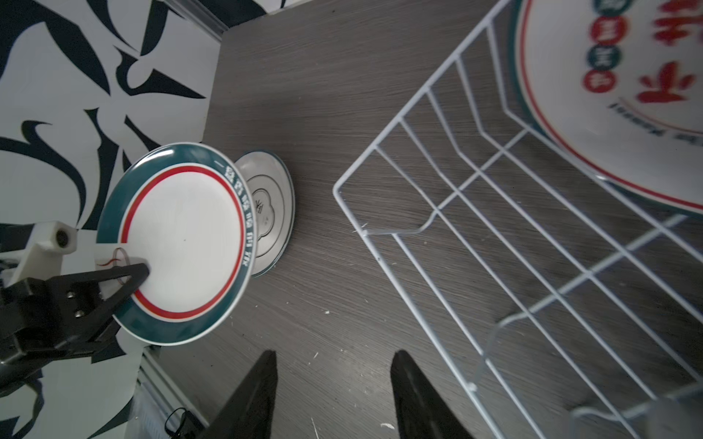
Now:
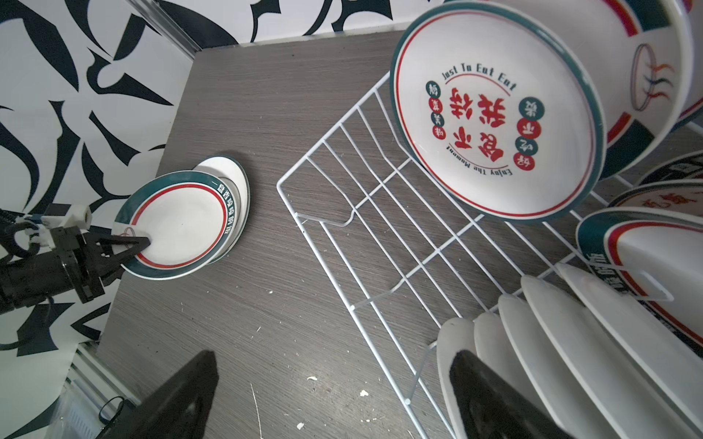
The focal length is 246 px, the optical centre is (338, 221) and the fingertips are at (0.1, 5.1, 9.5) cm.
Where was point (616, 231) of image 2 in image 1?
out of view
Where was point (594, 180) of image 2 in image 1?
out of view
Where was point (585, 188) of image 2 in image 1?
out of view
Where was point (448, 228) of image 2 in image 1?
[606, 236]
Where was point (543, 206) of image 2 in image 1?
out of view
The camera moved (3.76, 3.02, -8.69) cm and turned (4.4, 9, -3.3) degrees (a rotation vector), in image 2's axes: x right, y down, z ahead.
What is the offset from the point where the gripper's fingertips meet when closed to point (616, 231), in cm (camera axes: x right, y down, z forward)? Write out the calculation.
Same point in image 1: out of view, so can't triangulate
Depth by eye ≈ 19.5 cm
Right of the camera = (x - centre x) × depth / focal length = (616 - 338) × 19.5 / 246 = 22.0 cm
Down from the camera = (y - centre y) × depth / focal length = (231 - 221) × 19.5 / 246 = 0.8 cm
From the fingertips = (right, down, depth) - fingertips = (22.0, 0.8, 19.5) - (0.1, 5.1, 9.5) = (21.9, -4.3, 10.0) cm
If I closed now, would that point be between the fingertips? no
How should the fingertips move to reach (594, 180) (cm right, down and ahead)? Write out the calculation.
Same point in image 1: out of view, so can't triangulate
Depth by eye ≈ 16.6 cm
Right of the camera ≈ 17.4 cm
Down from the camera ≈ -2.6 cm
From the fingertips = (right, down, depth) - fingertips = (17.4, -2.6, 16.6) - (0.1, 5.1, 9.5) = (17.3, -7.7, 7.1) cm
If I closed now, would that point be between the fingertips? no
